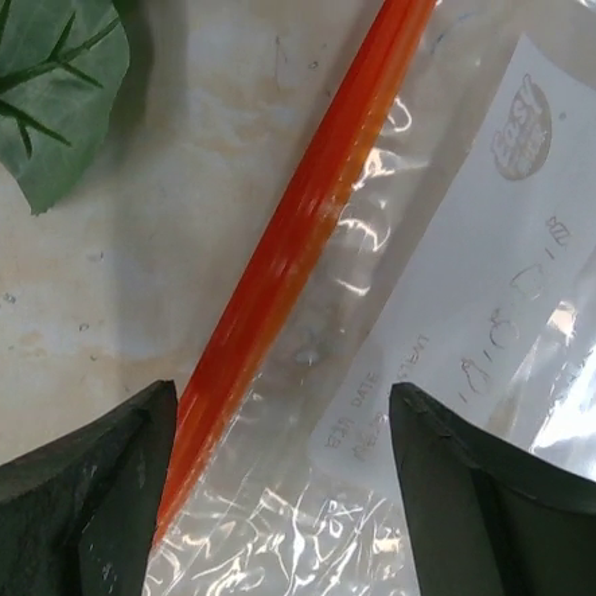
To pick up the round stamp at pixel (522, 128), how wide is it across? Measure in centimetres. Just the number.
1.5
Longest side of the round stamp at pixel (522, 128) — how long? Measure in centimetres. Just the number.
2.5
What is the distance between the camera and the tabletop zip-top bag at pixel (513, 337)? Measure in centimetres. Just the number.
16.9
The round stamp at pixel (522, 128) is how far from the camera? Measure in centimetres. Just the number.
15.3
